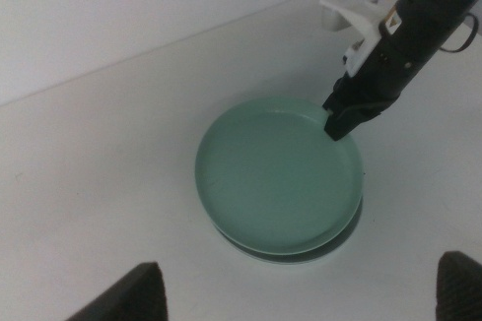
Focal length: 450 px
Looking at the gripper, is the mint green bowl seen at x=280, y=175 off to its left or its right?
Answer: left
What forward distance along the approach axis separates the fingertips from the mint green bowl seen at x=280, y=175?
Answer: ~42.3 cm
